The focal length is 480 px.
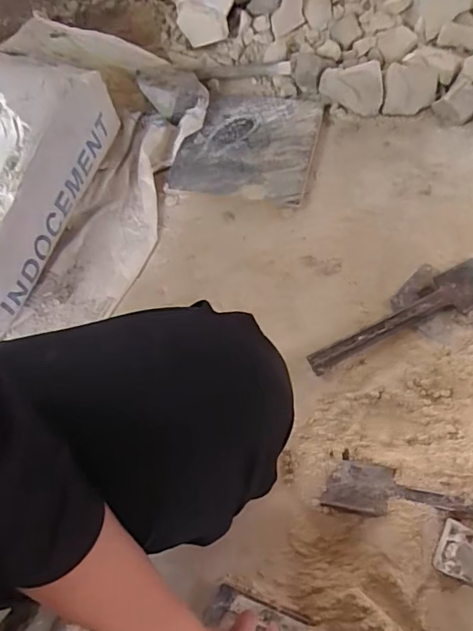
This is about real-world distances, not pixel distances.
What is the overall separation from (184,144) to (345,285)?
1.315 feet

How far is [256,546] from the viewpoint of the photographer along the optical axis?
0.625 m

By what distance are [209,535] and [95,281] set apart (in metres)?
0.563

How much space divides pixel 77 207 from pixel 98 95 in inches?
7.40

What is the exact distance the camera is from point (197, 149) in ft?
2.999

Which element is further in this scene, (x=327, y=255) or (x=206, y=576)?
(x=327, y=255)

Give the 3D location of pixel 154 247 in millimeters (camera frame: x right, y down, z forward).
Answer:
(-139, -114, 854)

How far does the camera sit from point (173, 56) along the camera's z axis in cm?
101.3

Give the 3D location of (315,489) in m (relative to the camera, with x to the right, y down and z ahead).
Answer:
(0.110, 0.241, 0.633)

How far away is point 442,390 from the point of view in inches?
26.54

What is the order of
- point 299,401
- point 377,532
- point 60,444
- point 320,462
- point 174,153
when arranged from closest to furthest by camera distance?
1. point 60,444
2. point 377,532
3. point 320,462
4. point 299,401
5. point 174,153

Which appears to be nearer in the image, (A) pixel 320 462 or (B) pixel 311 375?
(A) pixel 320 462

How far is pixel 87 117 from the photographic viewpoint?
86.0cm

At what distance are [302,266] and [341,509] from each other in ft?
1.283

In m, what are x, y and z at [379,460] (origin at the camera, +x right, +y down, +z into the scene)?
(0.194, 0.197, 0.618)

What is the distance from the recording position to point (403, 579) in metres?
0.530

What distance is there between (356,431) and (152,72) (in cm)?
74.8

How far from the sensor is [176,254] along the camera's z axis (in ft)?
2.760

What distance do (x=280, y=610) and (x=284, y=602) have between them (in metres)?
0.011

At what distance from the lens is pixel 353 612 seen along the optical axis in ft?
1.758

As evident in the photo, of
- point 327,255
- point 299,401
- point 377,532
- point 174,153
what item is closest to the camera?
point 377,532

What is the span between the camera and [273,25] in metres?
1.020

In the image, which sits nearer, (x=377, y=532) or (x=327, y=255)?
(x=377, y=532)
